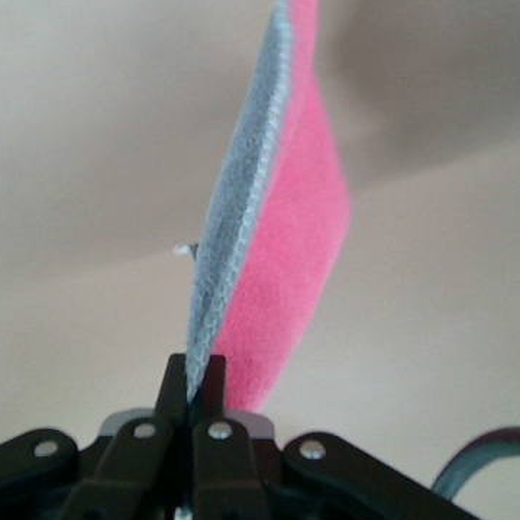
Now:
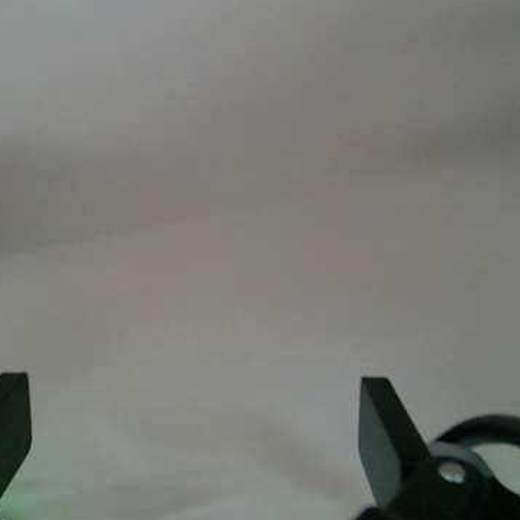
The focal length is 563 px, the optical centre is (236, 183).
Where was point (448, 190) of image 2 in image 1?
[464, 168]
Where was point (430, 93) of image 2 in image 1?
[436, 59]
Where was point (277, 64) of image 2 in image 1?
[254, 44]
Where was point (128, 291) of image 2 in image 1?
[112, 317]
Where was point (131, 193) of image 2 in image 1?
[101, 209]
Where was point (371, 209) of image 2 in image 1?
[378, 198]
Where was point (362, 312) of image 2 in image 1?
[377, 310]
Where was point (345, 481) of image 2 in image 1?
hidden
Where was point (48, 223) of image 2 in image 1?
[11, 253]
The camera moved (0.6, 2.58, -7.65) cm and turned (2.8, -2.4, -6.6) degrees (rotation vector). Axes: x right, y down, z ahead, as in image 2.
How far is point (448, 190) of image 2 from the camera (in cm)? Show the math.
Match in image 1: (464, 168)
Lens distortion: small
Corrected for the turn = (464, 168) rotated by (-2.8, 2.4, 6.6) degrees = (491, 224)
Parallax in x = 491 − 448 = 43 px
Pixels from centre = 491 − 236 = 255 px
Depth = (focal length × move right − pixels from centre × move ahead) / parallax = (563 × 0.6 − 255 × (-7.65)) / 43 = (337.8 − (-1950.75)) / 43 = 2288.55 / 43 = 53.2 cm
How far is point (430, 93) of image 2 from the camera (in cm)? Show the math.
Match in image 1: (436, 59)
Lens distortion: small
Corrected for the turn = (436, 59) rotated by (-2.8, 2.4, 6.6) degrees = (473, 111)
Parallax in x = 473 − 430 = 43 px
Pixels from centre = 473 − 236 = 237 px
Depth = (focal length × move right − pixels from centre × move ahead) / parallax = (563 × 0.6 − 237 × (-7.65)) / 43 = (337.8 − (-1813.05)) / 43 = 2150.85 / 43 = 50.0 cm
